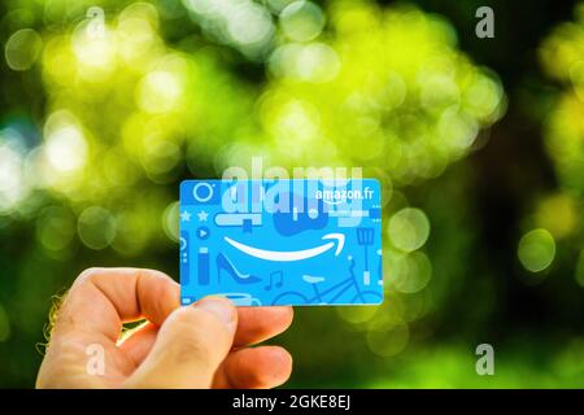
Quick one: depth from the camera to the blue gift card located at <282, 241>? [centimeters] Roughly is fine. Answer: approximately 41 cm
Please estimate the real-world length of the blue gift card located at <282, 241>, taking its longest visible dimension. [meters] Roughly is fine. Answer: approximately 0.09 m
